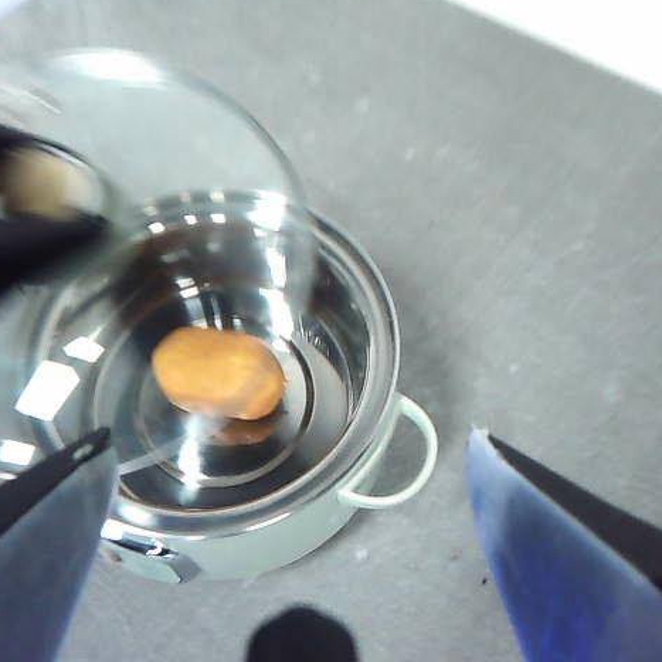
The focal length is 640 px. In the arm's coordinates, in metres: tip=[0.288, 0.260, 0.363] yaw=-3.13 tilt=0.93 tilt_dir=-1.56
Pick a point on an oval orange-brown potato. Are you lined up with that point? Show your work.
Oval orange-brown potato: at (220, 374)
Where the gripper would land, going straight down: (283, 635)
Gap right in the image ≈ -0.043 m
Gap up in the image ≈ 0.140 m
Image right, in the arm's axes = (cos(yaw), sin(yaw)) = (cos(-3.13), sin(-3.13)) = (-1.000, -0.012)
Image up, in the arm's axes = (-sin(yaw), cos(yaw)) = (0.012, -1.000)
Move = gap right × image right + gap up × image up = -0.043 × (-1.000, -0.012) + 0.140 × (0.012, -1.000) = (0.045, -0.139) m
New position = tip + move = (0.288, 0.260) + (0.045, -0.139) = (0.333, 0.121) m
Length of the move = √(0.045² + (-0.139)²) = 0.146 m
Lined up (within 0.02 m)? 0.146 ≥ 0.02, so no
